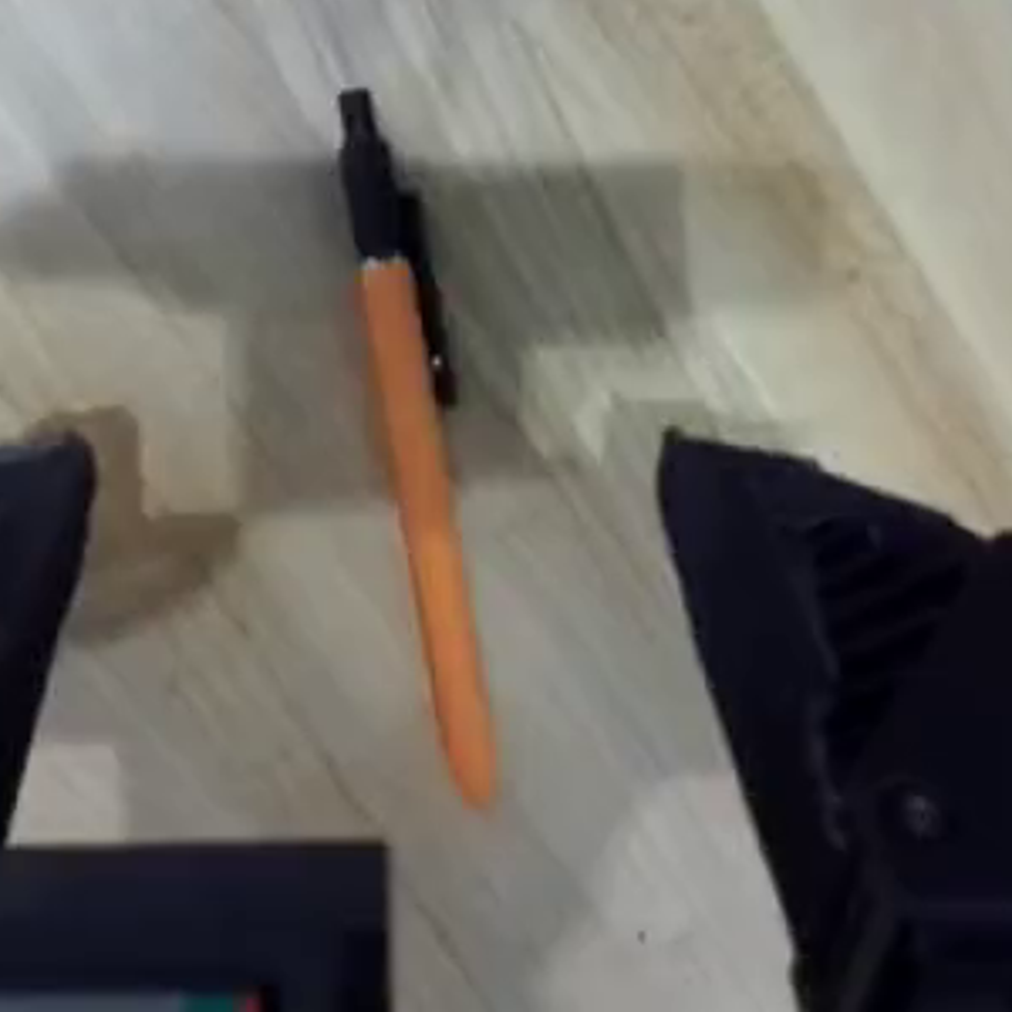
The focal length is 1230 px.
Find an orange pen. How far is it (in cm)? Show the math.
Pixel: (403, 315)
Opposite edges: (370, 95), (478, 806)
Span in pixels = sqrt((478 - 370)^2 + (806 - 95)^2) = 719 px
Actual span: about 14.6 cm
Distance from the camera = focal length * actual span / span in pixels = 1230 * 14.6 / 719 = 25.0 cm
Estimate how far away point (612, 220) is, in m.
0.254
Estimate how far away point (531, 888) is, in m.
0.264
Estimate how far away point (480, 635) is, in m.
0.257
